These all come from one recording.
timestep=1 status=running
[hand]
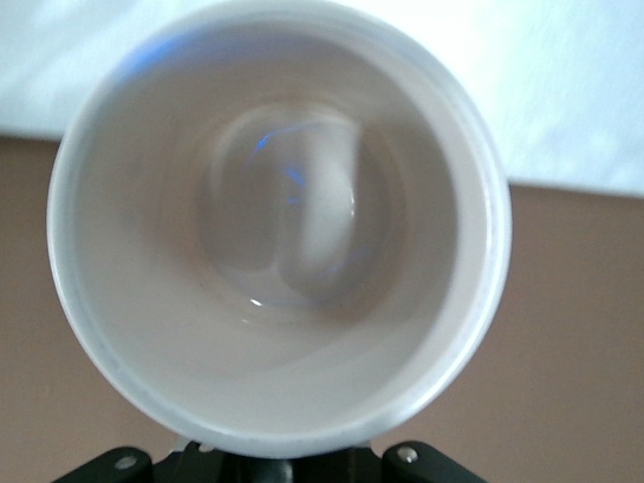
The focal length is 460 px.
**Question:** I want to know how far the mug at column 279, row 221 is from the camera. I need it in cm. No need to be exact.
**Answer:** Roughly 18 cm.

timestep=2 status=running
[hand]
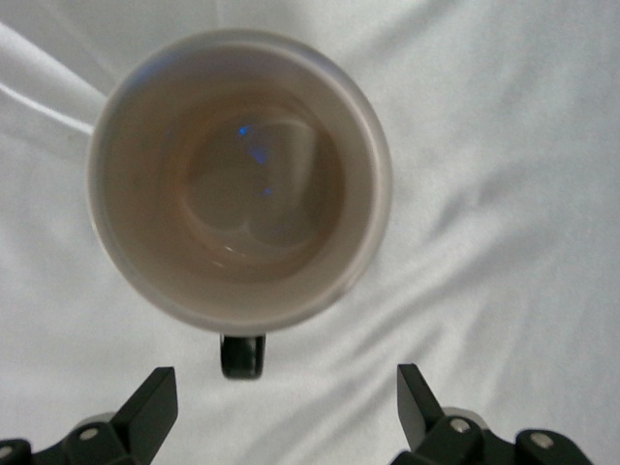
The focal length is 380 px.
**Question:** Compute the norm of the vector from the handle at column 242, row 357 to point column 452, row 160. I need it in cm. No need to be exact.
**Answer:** Roughly 15 cm.

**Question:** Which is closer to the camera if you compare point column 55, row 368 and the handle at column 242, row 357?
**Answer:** The handle at column 242, row 357.

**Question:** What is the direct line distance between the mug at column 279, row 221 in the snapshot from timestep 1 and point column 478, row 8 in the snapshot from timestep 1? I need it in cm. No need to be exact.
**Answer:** Roughly 15 cm.

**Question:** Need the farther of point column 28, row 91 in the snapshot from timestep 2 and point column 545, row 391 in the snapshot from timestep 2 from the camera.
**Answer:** Point column 545, row 391 in the snapshot from timestep 2.

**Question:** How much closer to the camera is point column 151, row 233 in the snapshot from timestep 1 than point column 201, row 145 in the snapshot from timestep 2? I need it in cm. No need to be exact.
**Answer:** 5 cm.

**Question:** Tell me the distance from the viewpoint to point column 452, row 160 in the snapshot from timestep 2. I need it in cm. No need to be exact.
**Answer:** Roughly 21 cm.

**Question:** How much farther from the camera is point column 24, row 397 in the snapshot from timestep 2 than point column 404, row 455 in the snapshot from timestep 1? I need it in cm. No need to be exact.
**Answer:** 9 cm.

